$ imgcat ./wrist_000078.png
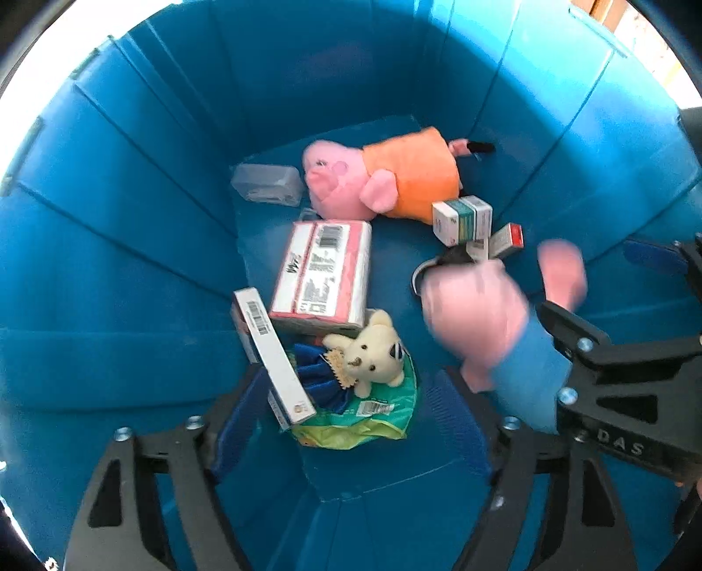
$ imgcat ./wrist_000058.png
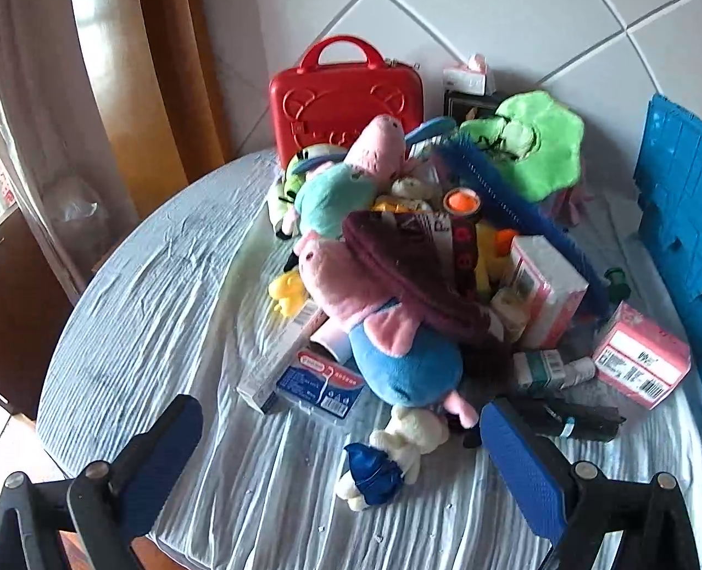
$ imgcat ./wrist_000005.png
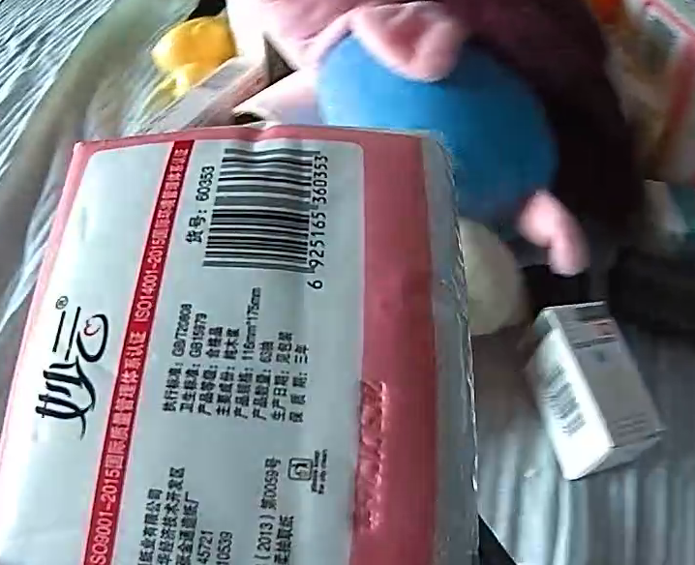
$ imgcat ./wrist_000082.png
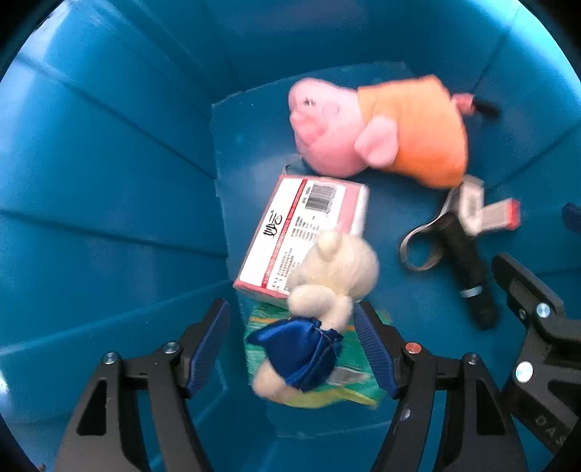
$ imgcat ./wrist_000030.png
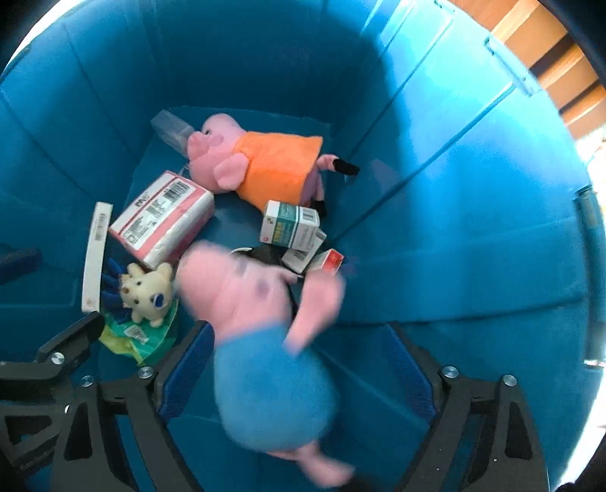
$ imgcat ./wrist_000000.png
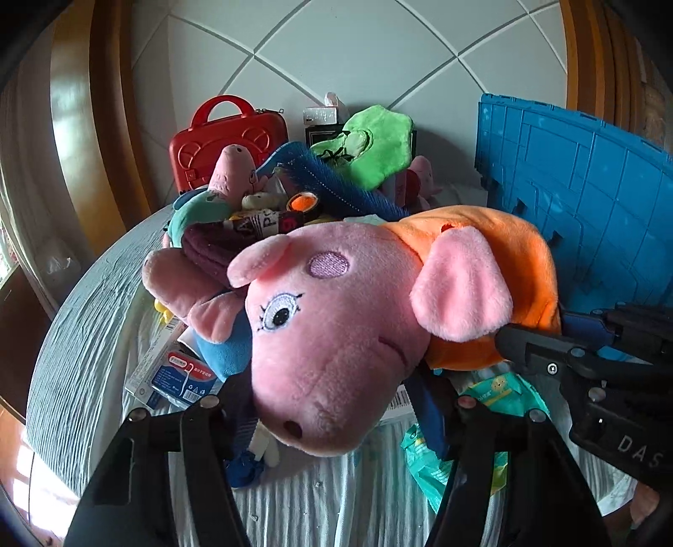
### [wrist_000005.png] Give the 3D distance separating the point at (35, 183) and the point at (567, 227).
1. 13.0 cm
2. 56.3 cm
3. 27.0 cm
3. 27.0 cm

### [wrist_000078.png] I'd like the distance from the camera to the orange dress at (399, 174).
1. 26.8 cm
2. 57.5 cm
1. 26.8 cm

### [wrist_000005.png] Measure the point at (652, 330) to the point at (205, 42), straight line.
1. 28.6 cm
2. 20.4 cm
1. 28.6 cm

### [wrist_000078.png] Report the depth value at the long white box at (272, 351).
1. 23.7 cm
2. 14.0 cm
1. 23.7 cm

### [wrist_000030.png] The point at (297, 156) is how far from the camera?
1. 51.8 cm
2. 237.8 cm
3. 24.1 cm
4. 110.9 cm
3. 24.1 cm

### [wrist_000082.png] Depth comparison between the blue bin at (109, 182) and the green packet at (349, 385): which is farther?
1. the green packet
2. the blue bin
1. the green packet

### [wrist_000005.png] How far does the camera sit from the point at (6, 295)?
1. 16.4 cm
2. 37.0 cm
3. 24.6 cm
3. 24.6 cm

